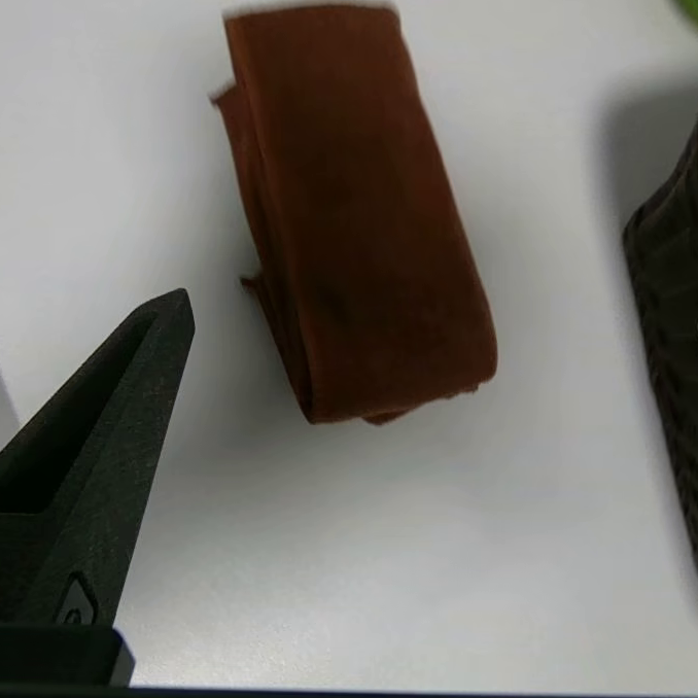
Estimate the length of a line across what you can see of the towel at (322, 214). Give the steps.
Physical span ≈ 9.1 cm
Edge pixels: (253, 236), (447, 175)
Span in the image = √((447 - 253)² + (236 - 175)²) = 203 px
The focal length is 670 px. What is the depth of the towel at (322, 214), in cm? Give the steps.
Distance = focal length · physical span / span in the image = 670 · 9.1 / 203 = 30.0 cm
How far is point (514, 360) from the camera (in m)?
0.35
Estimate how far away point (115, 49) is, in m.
0.30
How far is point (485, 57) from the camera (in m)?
0.36
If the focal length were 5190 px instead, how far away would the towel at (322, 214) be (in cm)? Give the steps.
Distance = focal length · physical span / span in the image = 5190 · 9.1 / 203 = 232.7 cm
